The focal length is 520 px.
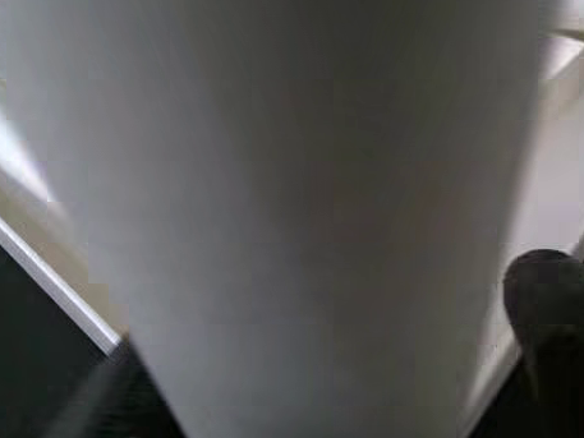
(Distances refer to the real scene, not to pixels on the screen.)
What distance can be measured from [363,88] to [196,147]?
1.5 centimetres

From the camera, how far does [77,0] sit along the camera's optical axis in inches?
1.61

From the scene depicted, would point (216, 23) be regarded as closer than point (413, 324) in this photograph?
Yes

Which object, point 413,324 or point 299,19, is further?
point 413,324

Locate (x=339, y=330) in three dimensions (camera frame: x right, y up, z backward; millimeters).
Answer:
(5, -12, -58)

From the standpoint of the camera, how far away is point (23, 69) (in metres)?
0.046

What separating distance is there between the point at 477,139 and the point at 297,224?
21 mm

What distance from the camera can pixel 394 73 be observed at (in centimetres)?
4.3

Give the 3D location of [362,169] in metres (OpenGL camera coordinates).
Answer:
(0.007, 0.005, -0.047)

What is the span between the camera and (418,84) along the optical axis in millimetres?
44

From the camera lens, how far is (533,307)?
0.260 feet

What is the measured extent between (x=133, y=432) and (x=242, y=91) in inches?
1.70

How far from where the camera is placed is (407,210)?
0.051 m

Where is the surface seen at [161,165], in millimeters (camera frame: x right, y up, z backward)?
(-12, 5, -47)

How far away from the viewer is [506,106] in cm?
5.3

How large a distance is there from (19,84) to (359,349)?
4.4cm

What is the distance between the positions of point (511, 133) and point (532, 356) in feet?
0.131

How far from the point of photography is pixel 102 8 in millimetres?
40

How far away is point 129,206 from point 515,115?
4.2cm

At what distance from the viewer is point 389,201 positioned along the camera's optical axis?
5.0 centimetres
